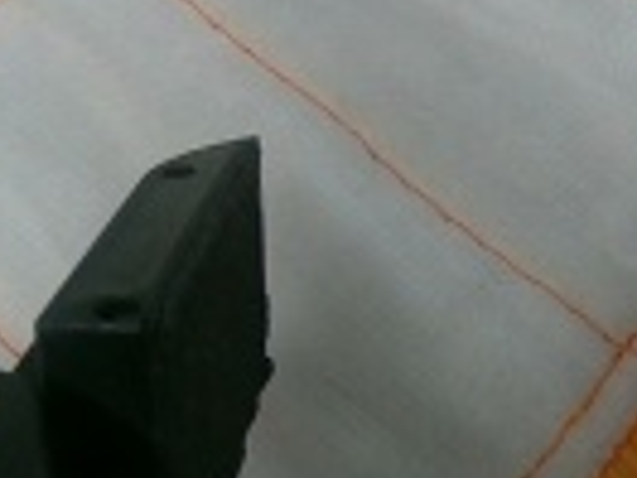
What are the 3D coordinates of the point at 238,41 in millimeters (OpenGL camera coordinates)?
(-10, 27, -140)

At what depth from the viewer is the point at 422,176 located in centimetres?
13.0

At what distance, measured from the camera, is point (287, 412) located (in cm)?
11.9

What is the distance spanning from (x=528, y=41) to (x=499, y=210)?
26mm

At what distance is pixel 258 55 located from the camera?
139mm

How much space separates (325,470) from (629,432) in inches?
1.33

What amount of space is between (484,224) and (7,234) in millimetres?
58

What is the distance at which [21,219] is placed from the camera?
0.131 m

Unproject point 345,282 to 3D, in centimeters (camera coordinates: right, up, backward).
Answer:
(0.3, -0.5, -12.5)

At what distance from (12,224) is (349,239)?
0.041m

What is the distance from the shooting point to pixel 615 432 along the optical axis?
0.115 m

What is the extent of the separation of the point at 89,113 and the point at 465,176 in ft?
0.160

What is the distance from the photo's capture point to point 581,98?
0.438 feet

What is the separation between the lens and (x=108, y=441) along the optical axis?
0.069 m

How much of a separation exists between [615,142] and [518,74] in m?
0.016

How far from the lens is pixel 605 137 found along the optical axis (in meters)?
0.131

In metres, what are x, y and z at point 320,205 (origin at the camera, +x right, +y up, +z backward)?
(0.001, 0.004, -0.129)

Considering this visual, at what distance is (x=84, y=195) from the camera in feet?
0.434
